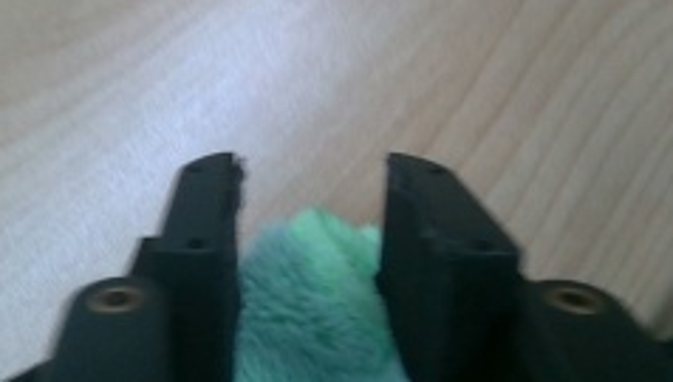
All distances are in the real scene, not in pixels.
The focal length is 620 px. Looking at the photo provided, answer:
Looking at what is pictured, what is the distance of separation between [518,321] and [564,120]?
0.438 feet

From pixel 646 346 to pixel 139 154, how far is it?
0.127m

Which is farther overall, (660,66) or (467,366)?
(660,66)

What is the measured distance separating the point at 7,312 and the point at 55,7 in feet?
0.277

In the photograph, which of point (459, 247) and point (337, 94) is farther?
point (337, 94)

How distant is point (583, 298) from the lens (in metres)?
0.082

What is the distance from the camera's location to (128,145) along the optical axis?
0.524ft

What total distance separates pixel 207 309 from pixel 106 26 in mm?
117

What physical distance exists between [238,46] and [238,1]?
1.5 cm

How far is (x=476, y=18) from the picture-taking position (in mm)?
200

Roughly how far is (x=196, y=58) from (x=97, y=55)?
0.027 metres

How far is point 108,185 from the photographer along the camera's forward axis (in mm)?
155

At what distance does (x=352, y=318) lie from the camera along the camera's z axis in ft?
0.447

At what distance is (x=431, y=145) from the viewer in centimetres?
18.3

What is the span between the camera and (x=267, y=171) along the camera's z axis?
0.168 metres

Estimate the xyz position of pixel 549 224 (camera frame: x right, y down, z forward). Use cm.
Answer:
(6.2, 1.0, 18.7)

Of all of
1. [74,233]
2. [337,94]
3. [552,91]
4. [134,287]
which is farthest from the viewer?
[552,91]

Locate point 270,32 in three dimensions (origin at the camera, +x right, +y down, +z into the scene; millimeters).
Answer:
(-20, -46, 180)

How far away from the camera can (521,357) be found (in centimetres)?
7.6

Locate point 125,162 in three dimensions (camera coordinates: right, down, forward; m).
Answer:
(-0.056, -0.008, 0.158)

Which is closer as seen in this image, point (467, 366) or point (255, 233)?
point (467, 366)

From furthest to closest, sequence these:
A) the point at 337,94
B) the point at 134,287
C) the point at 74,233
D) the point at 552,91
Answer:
the point at 552,91
the point at 337,94
the point at 74,233
the point at 134,287

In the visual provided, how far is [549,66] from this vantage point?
20.3 cm
